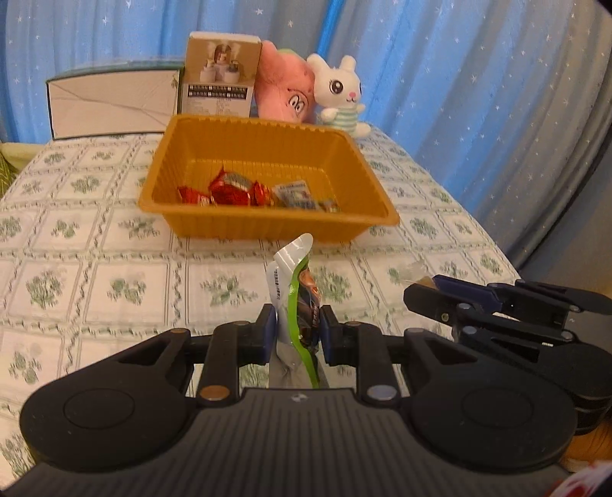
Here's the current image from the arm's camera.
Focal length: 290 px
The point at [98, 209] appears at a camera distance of 0.294 meters.
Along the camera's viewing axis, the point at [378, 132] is 0.714 meters out.
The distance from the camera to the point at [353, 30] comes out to 0.577 meters.
